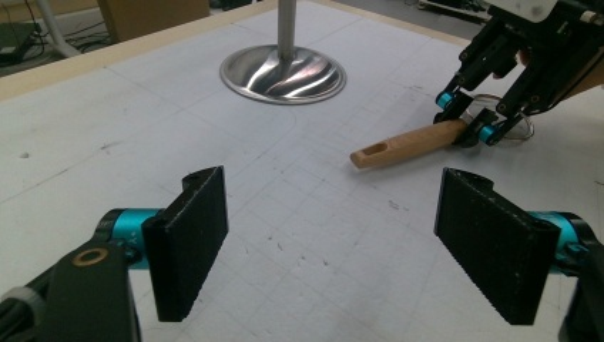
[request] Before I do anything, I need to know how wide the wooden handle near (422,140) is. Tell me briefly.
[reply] The span of the wooden handle near (422,140) from edge to edge is 2.1 centimetres.
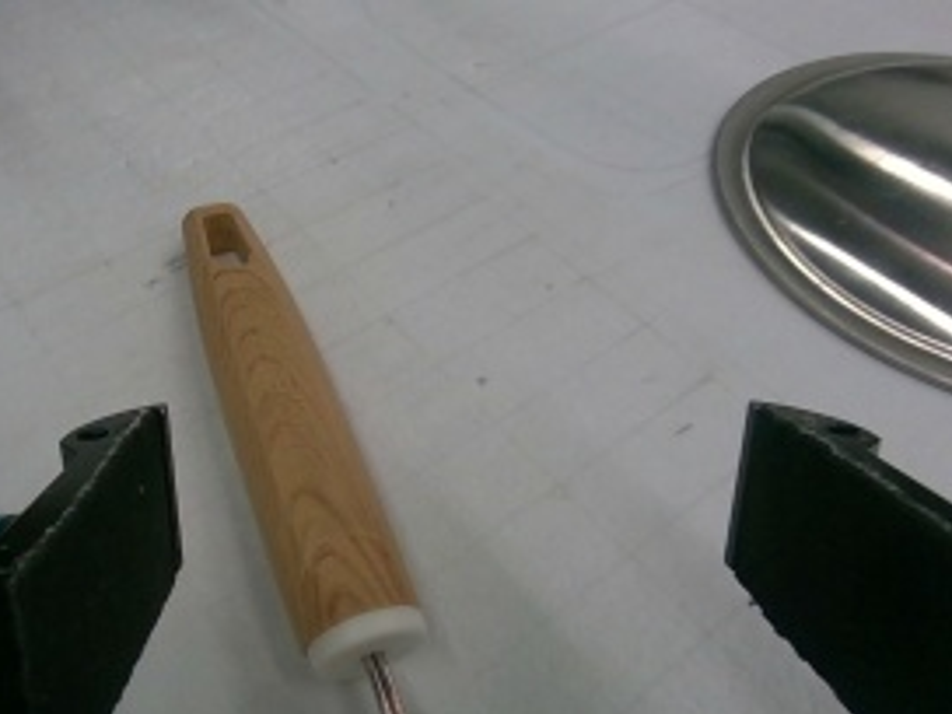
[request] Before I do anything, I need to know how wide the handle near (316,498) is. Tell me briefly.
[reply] The span of the handle near (316,498) from edge to edge is 2.1 centimetres.
